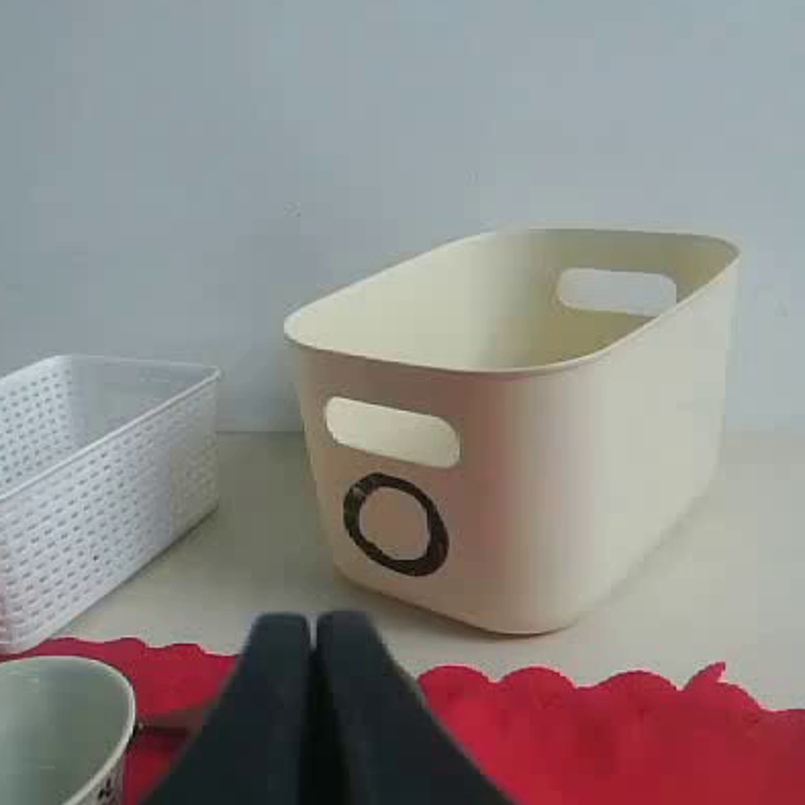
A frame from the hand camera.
Turned upside down by a half turn, would the image show the cream bin at pixel <526, 425> in its left half?

yes

Which thirds line could the cream bin at pixel <526, 425> reach without crossing the centre of the frame: left or right?

right

